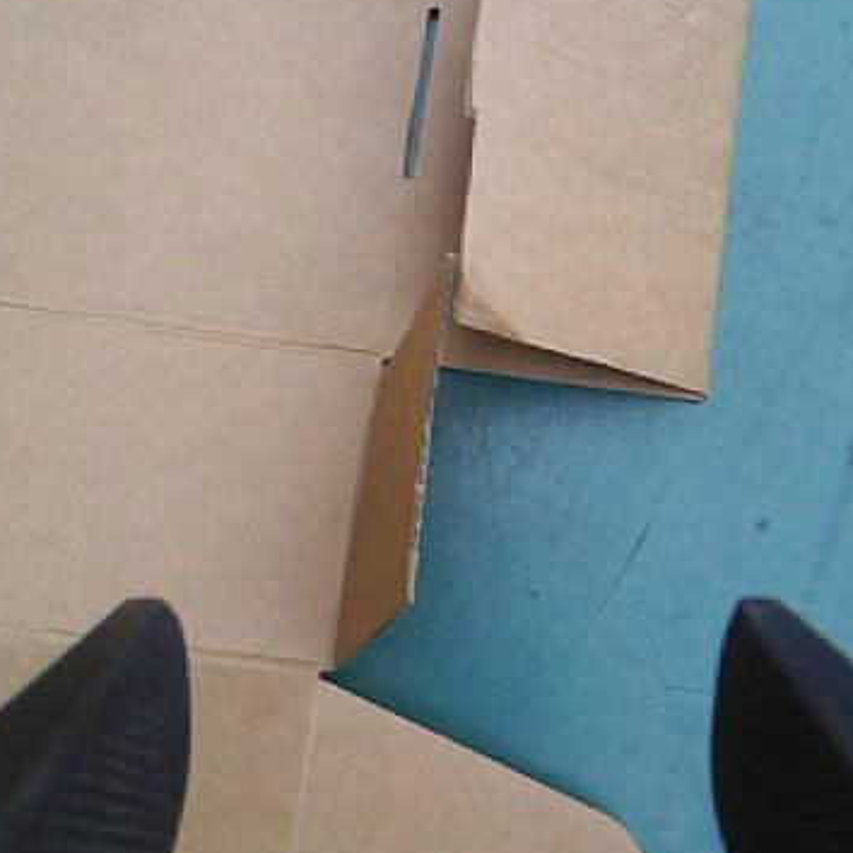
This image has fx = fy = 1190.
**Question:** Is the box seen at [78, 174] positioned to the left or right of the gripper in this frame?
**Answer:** I'd say left.

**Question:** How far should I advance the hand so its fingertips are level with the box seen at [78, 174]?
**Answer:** Around 0.279 metres to go.

